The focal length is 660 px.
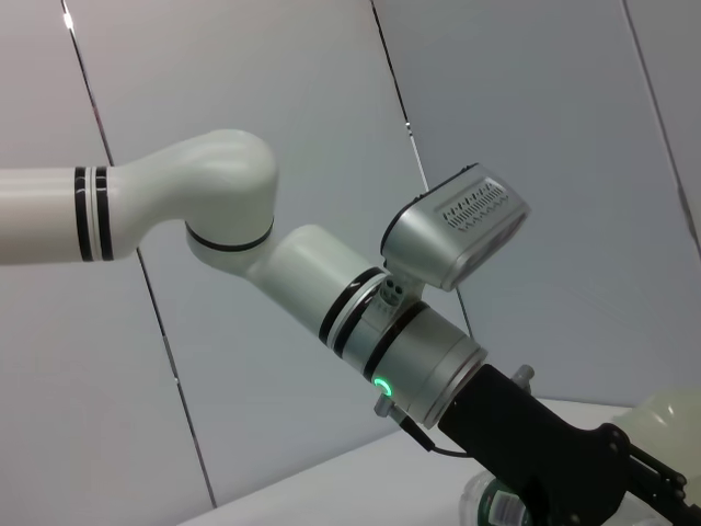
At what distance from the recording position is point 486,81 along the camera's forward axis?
766mm

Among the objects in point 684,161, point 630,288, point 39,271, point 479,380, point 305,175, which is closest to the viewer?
point 479,380

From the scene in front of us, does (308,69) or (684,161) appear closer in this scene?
(684,161)

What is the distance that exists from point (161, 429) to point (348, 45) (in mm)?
557

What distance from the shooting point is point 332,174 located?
0.891 metres

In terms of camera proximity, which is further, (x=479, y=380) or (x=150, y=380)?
(x=150, y=380)

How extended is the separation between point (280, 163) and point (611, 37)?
1.411ft

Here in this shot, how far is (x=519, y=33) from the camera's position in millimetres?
699

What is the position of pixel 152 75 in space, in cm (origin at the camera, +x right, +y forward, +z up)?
(-25.2, 82.2, 23.3)

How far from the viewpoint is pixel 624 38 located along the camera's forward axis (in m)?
0.589

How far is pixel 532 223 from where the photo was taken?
0.762 metres

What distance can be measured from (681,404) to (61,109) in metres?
0.714

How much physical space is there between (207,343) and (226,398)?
0.071m

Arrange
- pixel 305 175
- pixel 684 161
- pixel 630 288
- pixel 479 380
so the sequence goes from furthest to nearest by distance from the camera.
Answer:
pixel 305 175 → pixel 630 288 → pixel 684 161 → pixel 479 380

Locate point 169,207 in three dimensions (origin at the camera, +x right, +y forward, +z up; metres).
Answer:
(-0.112, 0.396, 0.034)

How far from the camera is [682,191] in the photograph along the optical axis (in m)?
0.581

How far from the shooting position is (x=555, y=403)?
31.64 inches

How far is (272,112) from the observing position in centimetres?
87.0

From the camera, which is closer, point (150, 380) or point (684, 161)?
point (684, 161)

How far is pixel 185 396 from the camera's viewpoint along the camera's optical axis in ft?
2.628

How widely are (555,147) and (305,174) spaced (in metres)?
0.331

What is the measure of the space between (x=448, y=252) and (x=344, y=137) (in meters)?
0.566

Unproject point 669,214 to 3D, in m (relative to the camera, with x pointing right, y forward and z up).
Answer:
(0.279, 0.599, 0.045)
